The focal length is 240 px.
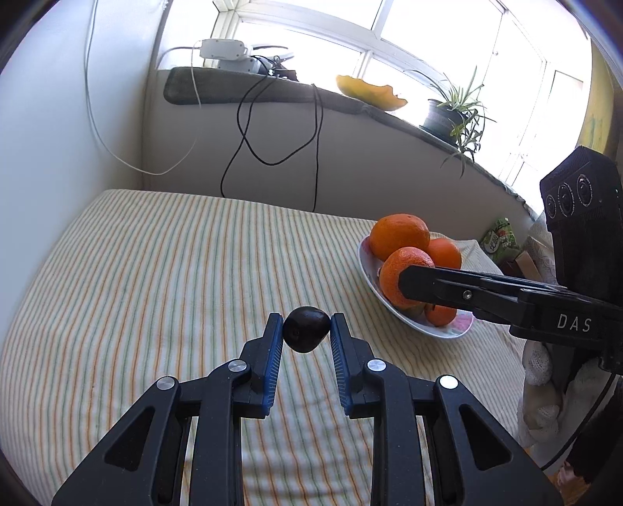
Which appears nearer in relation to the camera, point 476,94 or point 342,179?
point 342,179

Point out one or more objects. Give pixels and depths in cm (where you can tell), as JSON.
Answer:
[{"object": "striped tablecloth", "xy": [156, 273], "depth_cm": 20.0}, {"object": "potted plant", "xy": [455, 112], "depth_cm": 43.9}, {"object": "bowl", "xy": [370, 268]}, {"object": "small dark plum", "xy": [306, 329], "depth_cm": 11.0}, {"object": "mandarin", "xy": [396, 274]}, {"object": "yellow dish", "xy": [370, 92], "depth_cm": 41.2}]

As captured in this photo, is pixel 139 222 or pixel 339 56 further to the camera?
pixel 339 56

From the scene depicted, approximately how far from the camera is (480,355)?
0.229 meters

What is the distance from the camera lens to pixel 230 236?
26.7 cm

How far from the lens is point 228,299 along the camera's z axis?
0.681 ft

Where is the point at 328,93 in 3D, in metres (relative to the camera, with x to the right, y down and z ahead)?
(0.042, -0.333, 0.399)

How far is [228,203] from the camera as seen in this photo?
1.039ft

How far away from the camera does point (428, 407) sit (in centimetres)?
6.3

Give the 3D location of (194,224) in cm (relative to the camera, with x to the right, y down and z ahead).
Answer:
(-13.7, -4.2, 26.6)

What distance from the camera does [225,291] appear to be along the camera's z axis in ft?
0.698

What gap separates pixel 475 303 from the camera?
13.2 cm

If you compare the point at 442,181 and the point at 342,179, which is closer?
the point at 342,179

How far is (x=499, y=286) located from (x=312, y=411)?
166mm

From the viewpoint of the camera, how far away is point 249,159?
460 mm

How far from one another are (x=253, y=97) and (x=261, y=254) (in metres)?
0.321

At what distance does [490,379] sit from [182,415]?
0.319m

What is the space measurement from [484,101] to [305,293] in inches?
72.24
